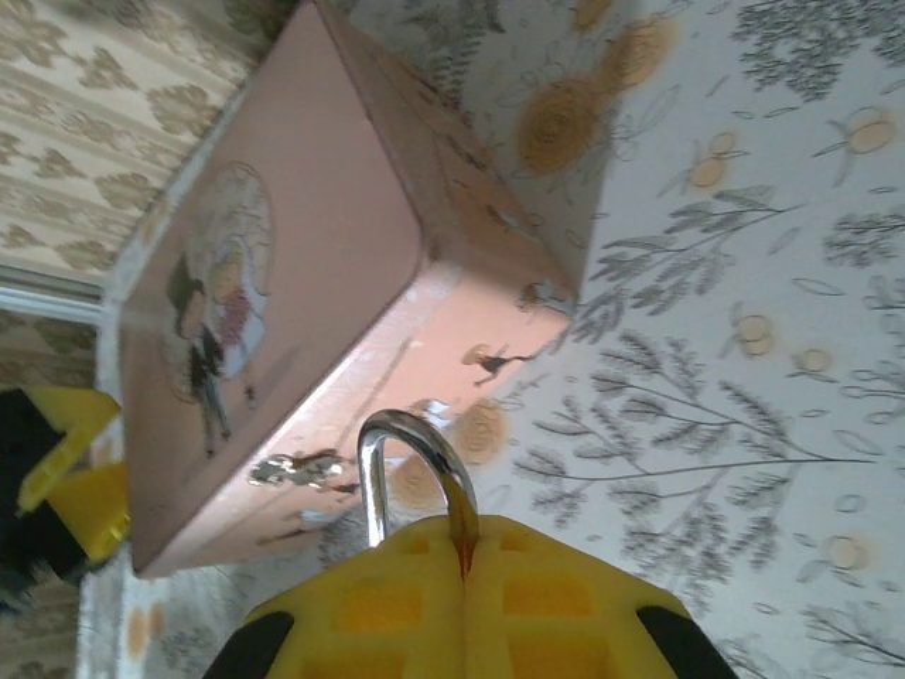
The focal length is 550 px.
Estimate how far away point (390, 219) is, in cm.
17.7
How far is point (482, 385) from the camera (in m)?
0.242
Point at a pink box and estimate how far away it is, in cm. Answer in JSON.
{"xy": [347, 269], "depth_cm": 19.0}
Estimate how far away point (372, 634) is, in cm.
6.1
